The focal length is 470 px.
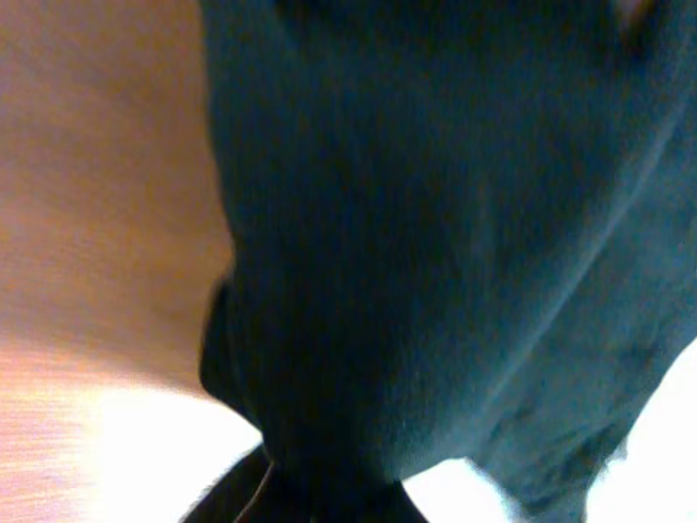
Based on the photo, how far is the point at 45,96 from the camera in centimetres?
13.9

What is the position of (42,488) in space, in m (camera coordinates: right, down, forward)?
(-0.107, 0.080, 0.161)

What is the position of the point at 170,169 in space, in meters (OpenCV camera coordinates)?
(-0.063, -0.033, 0.166)

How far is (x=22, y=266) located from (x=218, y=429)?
0.100 metres

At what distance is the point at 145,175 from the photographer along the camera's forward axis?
16.1cm

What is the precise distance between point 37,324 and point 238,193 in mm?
82

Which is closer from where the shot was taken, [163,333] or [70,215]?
[70,215]

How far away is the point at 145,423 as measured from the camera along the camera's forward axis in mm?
178

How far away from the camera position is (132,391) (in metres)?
0.173

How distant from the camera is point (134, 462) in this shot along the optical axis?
0.179 metres

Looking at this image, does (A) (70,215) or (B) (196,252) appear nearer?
(A) (70,215)

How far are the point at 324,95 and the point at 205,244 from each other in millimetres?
75

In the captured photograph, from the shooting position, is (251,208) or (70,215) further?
(251,208)

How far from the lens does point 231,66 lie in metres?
0.170

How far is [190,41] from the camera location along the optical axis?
0.161m

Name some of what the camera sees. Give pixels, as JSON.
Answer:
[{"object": "black cloth", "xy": [481, 218]}]

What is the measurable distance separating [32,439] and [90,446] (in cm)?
1.9

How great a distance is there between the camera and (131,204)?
16.0cm
